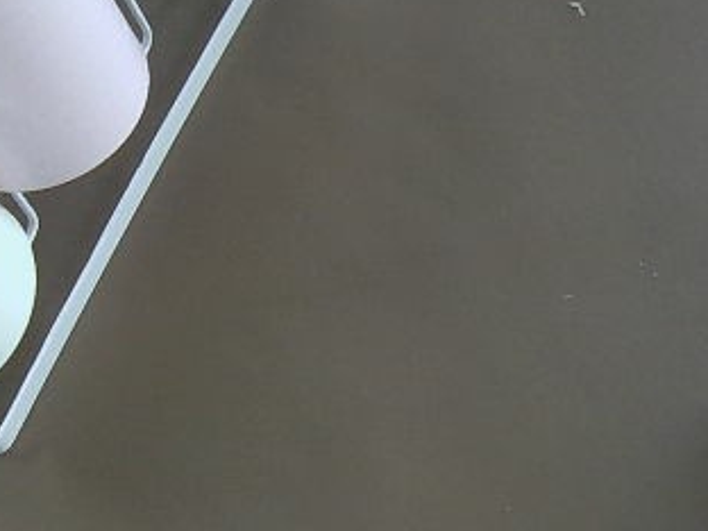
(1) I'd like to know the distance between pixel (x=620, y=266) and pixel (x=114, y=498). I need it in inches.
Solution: Looks like 8.3 in.
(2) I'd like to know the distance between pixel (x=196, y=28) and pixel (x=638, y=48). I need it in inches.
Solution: Looks like 7.1 in.
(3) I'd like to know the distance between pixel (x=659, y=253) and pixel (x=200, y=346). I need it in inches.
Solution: Looks like 7.1 in.
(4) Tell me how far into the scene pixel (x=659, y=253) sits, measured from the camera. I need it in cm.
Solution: The camera is 40.6 cm from pixel (x=659, y=253).
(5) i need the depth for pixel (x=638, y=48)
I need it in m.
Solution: Its depth is about 0.434 m.
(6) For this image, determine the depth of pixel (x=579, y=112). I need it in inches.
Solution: Depth: 16.8 in.
